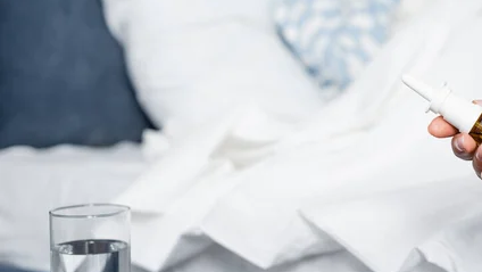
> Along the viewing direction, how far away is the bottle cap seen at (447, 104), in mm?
1064 mm
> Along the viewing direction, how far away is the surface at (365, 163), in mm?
1302 mm
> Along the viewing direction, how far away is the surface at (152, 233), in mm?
1302 mm
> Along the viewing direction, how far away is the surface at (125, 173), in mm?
1415 mm
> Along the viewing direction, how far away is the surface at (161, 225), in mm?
1299 mm
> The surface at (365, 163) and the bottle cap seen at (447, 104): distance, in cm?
25.2 cm
